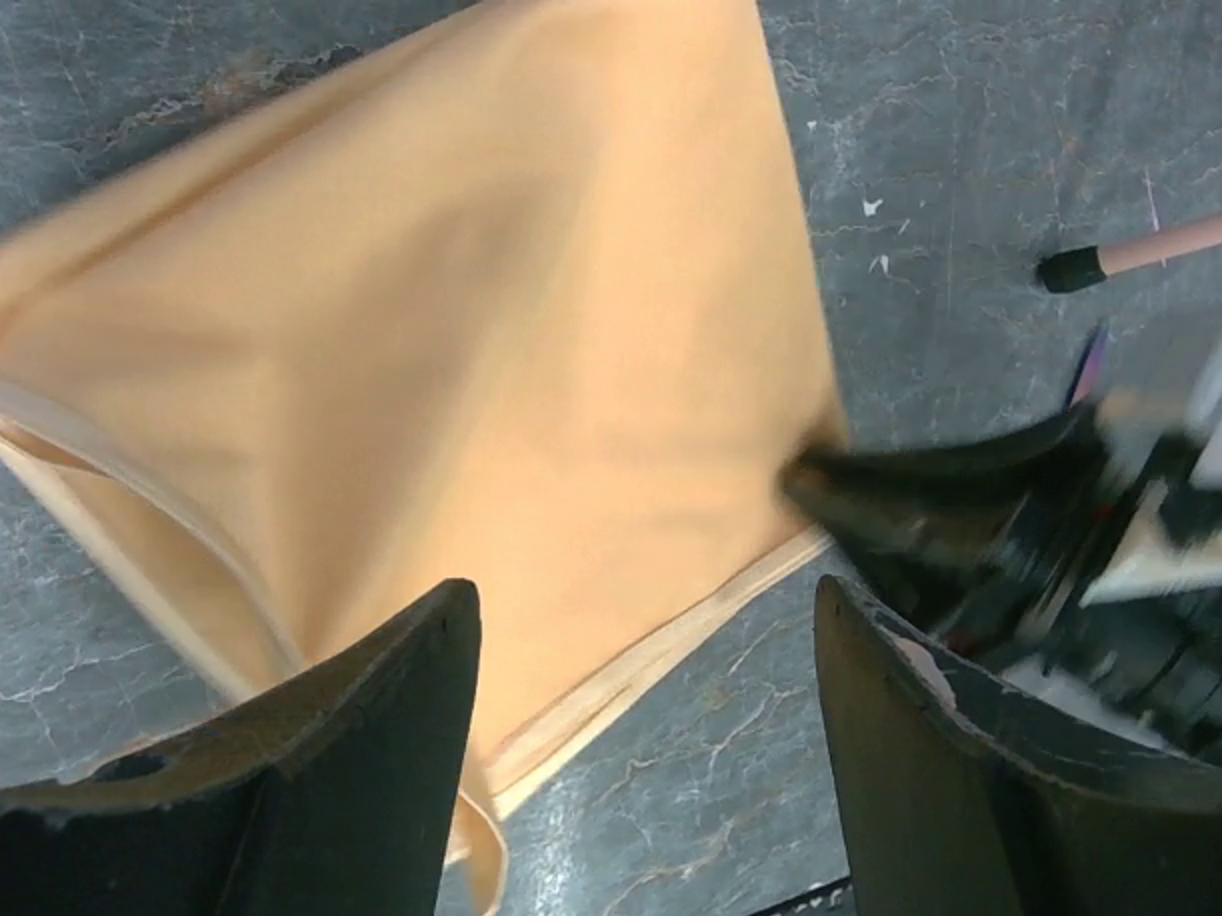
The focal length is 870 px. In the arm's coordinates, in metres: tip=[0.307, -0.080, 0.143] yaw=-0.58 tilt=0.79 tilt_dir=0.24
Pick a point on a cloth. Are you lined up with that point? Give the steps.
Cloth: at (407, 349)
Spot straight below the gripper: (393, 429)
Gap right in the image ≈ 0.007 m
Gap up in the image ≈ 0.022 m
Image right, in the arm's axes = (cos(yaw), sin(yaw)) = (cos(-0.58), sin(-0.58)) = (0.836, -0.548)
Image up, in the arm's axes = (-sin(yaw), cos(yaw)) = (0.548, 0.836)
Move = gap right × image right + gap up × image up = 0.007 × (0.836, -0.548) + 0.022 × (0.548, 0.836) = (0.018, 0.015) m
New position = tip + move = (0.307, -0.080) + (0.018, 0.015) = (0.325, -0.065) m
Length of the move = √(0.018² + 0.015²) = 0.023 m
Lined up (within 0.02 m)? 0.023 ≥ 0.02, so no
